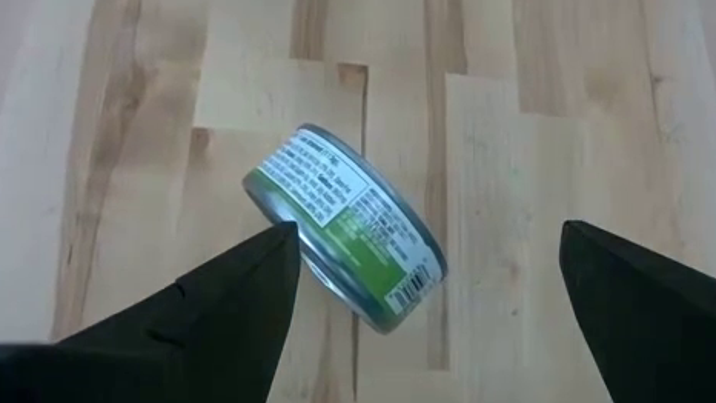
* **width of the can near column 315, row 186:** 3.8 cm
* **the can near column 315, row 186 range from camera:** 16.8 cm
